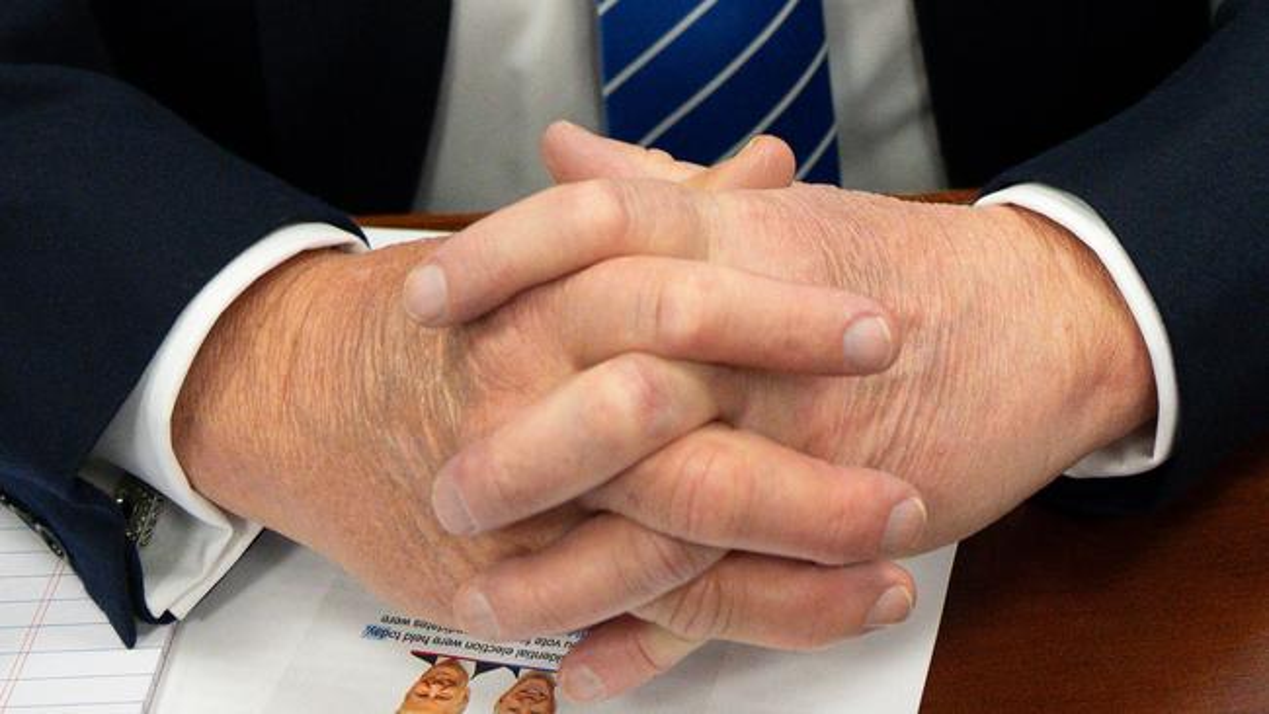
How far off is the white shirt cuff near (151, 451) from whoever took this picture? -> Roughly 20.0 in.
